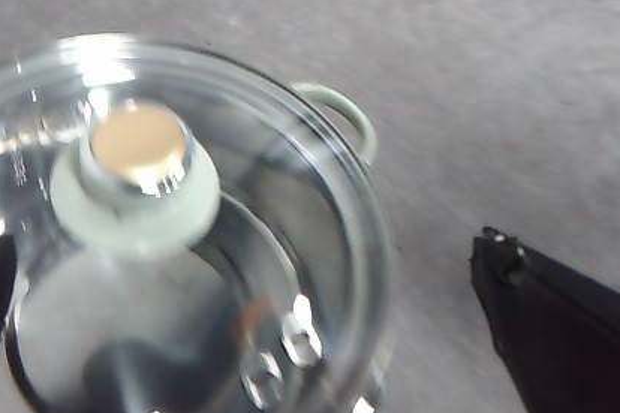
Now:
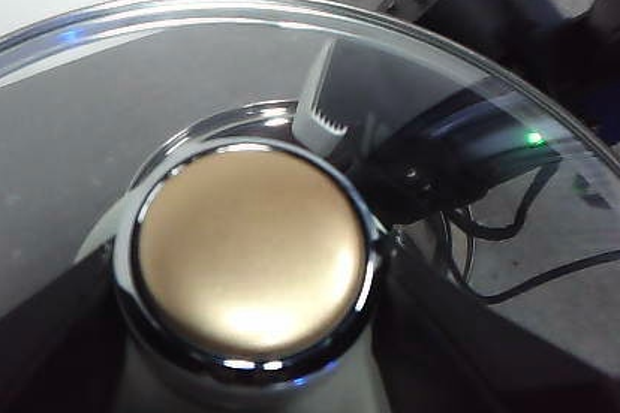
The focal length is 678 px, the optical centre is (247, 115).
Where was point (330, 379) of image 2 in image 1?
moved
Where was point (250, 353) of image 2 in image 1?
moved
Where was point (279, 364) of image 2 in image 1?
moved
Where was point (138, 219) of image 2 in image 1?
moved
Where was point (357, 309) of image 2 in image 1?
moved
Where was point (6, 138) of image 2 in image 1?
out of view
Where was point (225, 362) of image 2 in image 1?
moved
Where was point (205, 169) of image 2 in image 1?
moved
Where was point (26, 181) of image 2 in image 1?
out of view
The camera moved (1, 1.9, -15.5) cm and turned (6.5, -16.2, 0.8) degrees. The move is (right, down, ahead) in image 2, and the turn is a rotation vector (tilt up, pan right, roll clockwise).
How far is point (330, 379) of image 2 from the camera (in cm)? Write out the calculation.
Match in image 1: it moved, so can't triangulate
Depth by eye ≈ 10.9 cm
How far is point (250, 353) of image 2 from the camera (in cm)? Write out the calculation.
Match in image 1: it moved, so can't triangulate
Depth by eye ≈ 9.4 cm
